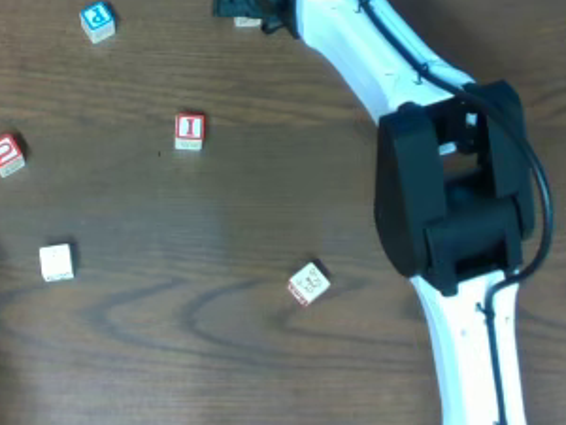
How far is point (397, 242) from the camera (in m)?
0.618
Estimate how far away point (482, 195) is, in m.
0.595
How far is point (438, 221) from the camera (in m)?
0.582
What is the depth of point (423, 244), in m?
0.584
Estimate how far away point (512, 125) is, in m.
0.572
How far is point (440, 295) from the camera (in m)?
0.601
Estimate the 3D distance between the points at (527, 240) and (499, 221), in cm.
3.4
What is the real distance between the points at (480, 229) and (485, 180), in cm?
3.7
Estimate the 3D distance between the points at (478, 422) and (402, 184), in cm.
20.9
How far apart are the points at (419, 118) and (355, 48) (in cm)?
10.1
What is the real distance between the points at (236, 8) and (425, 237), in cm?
39.8
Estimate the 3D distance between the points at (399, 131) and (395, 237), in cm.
9.3
